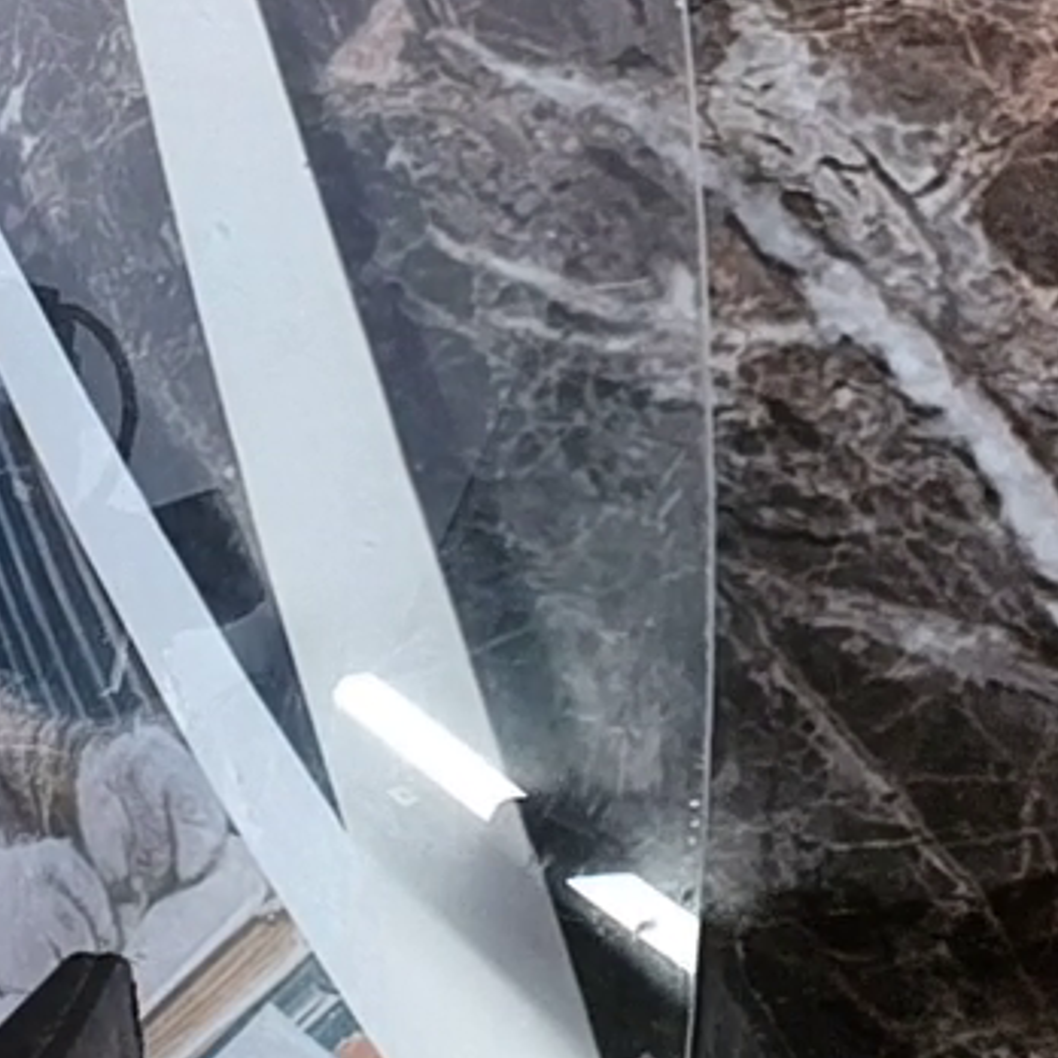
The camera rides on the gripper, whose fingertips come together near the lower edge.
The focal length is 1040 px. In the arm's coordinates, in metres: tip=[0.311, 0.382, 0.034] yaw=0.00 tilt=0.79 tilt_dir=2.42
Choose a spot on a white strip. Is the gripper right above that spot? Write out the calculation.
White strip: pixel (487, 1047)
Where the gripper would land: (514, 949)
Error right in the image: about -0.003 m
Error up in the image: about -0.013 m
Image right, in the arm's axes = (cos(yaw), sin(yaw)) = (cos(0.00), sin(0.00)) = (1.000, 0.000)
Image up, in the arm's axes = (-sin(yaw), cos(yaw)) = (0.000, 1.000)
Move = error right * image right + error up * image up = -0.003 * (1.000, 0.000) + (-0.013) * (0.000, 1.000) = (-0.003, -0.013) m
Target = tip + move = (0.311, 0.382) + (-0.003, -0.013) = (0.308, 0.369) m
Distance to move = sqrt((-0.003)^2 + (-0.013)^2) = 0.013 m
Lined up (within 0.02 m)? 0.013 < 0.02, so yes
